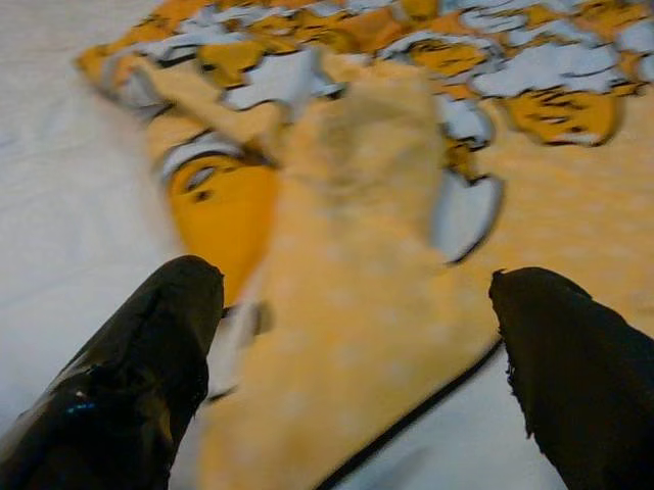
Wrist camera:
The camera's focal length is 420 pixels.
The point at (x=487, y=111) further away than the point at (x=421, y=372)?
Yes.

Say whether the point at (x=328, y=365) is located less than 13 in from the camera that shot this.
Yes.

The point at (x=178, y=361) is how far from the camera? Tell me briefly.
The z-distance from the camera to the point at (x=178, y=361) is 2.9 in.

